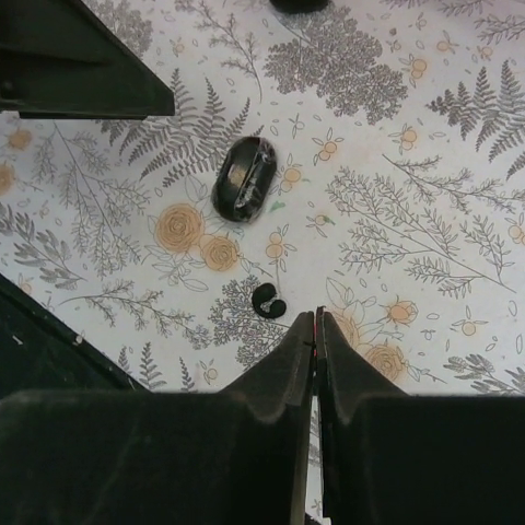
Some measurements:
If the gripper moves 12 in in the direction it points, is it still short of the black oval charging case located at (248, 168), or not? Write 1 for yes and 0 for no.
0
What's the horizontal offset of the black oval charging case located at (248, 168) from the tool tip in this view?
Best guess: 2.0 in left.
